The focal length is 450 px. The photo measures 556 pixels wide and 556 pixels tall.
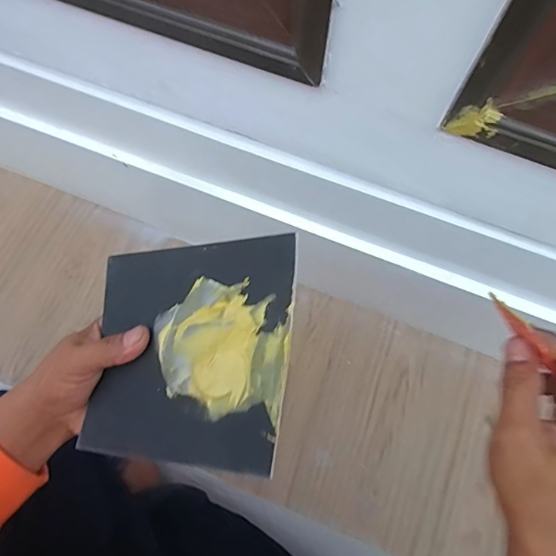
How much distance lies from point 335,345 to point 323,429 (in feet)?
0.402

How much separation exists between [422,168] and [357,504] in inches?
17.82

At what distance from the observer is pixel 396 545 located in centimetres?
58.9

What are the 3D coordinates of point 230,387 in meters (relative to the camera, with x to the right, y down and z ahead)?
(-0.031, 0.071, 0.294)

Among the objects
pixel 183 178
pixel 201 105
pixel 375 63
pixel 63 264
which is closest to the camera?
pixel 375 63

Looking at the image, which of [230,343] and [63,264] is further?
[63,264]

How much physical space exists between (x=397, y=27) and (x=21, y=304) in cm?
64.3

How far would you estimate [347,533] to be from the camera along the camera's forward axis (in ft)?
1.948

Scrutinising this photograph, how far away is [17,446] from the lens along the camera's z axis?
359 mm

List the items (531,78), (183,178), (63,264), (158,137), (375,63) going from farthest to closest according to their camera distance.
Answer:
(158,137) → (63,264) → (183,178) → (375,63) → (531,78)

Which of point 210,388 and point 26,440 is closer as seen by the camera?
point 210,388

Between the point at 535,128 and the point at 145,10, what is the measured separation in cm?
30.1

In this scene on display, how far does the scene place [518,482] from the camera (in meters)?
0.284

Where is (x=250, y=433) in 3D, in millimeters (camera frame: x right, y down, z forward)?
(-17, 95, 276)

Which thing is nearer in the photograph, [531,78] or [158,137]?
[531,78]

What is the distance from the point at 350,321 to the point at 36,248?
0.505m

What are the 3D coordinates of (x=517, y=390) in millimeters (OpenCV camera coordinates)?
(158, 75, 300)

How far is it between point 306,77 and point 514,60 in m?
0.140

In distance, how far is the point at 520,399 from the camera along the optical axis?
0.975 feet

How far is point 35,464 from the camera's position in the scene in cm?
37.5

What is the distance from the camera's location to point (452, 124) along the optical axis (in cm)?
32.7

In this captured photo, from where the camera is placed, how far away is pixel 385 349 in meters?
0.684

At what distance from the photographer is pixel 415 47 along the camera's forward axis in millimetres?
317
